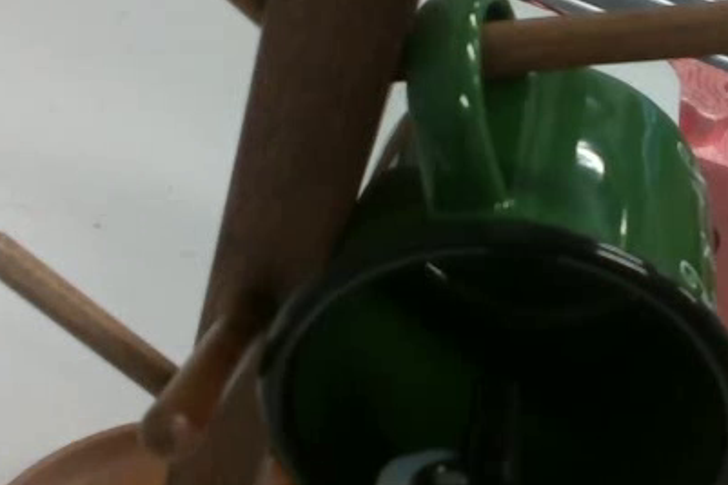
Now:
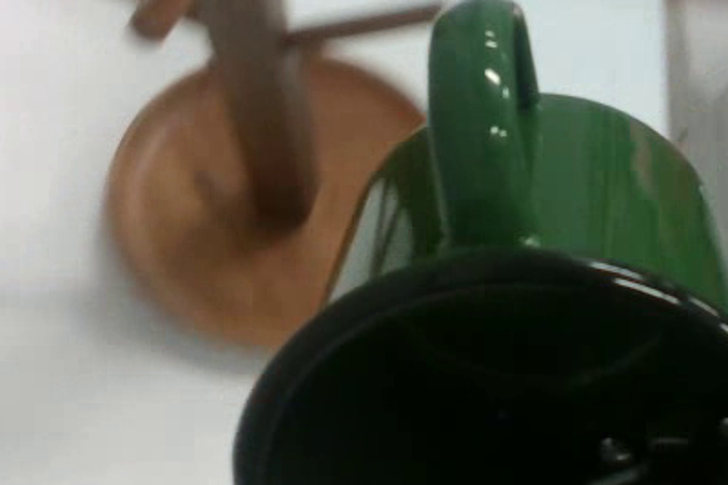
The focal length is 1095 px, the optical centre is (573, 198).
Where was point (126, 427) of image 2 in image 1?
out of view
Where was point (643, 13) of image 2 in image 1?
hidden
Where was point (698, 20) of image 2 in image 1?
hidden
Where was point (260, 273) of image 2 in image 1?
out of view
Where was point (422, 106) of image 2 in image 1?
out of view
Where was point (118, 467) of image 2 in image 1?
out of view
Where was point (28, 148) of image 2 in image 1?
out of view
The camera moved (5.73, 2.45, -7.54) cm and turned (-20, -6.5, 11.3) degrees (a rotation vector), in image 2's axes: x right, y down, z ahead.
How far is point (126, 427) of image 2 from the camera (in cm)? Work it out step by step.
In image 1: out of view, so can't triangulate
Estimated depth ≈ 45.6 cm
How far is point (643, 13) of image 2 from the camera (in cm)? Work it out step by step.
In image 1: hidden, so can't triangulate
Estimated depth ≈ 59.6 cm
